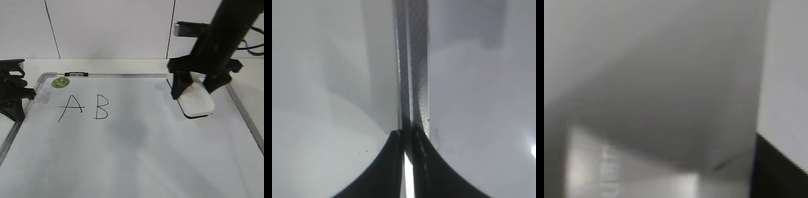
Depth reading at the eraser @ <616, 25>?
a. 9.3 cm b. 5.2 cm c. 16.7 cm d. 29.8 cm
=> a
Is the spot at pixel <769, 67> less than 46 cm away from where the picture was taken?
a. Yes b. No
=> a
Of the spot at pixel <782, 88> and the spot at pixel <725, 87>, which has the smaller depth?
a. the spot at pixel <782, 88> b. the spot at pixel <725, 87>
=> b
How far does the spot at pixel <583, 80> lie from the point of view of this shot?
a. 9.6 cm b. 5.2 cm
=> a
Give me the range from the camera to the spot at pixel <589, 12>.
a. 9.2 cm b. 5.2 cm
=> a
